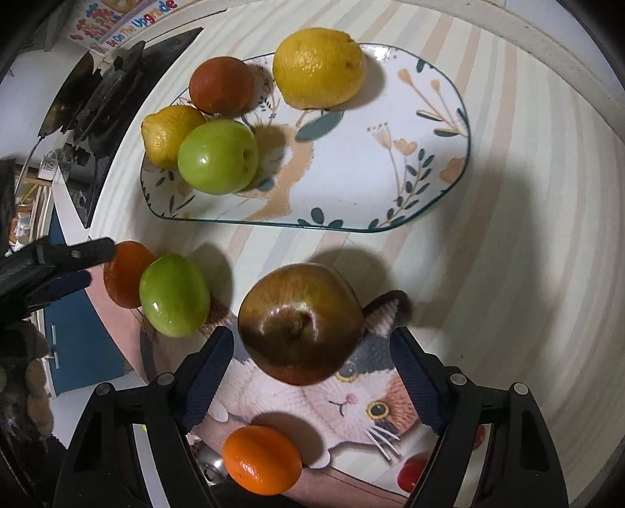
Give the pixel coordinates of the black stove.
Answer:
(98, 104)

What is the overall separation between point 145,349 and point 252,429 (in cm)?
15.6

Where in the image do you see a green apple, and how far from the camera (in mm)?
(174, 294), 141 mm

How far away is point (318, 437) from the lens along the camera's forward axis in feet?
0.502

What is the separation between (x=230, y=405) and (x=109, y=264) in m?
0.164

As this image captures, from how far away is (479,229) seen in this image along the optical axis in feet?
0.422

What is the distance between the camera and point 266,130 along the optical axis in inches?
6.55

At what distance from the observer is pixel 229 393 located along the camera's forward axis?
0.576 ft

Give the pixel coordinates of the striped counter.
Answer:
[526, 195]

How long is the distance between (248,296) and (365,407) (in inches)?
4.43

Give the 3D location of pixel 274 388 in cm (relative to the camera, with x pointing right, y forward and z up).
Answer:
(-2.7, 16.4, -9.3)

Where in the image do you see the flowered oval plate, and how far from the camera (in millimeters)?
(391, 163), 138 millimeters

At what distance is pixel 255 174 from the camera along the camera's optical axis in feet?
0.542

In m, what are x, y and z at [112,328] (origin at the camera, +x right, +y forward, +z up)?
(-0.266, 0.235, -0.083)

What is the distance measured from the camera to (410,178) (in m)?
0.131

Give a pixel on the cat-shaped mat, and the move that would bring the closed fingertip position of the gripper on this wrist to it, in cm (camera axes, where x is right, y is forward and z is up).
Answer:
(350,397), offset (2.7, 1.9, -5.5)

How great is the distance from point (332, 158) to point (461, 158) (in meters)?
0.084

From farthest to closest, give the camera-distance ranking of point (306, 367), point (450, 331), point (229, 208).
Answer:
point (229, 208), point (450, 331), point (306, 367)

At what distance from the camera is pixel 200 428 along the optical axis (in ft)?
0.610

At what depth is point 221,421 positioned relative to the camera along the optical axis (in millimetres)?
178

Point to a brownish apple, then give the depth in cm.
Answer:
[300, 322], 10.3 cm

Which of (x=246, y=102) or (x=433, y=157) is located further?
(x=246, y=102)

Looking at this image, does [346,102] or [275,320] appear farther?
[346,102]
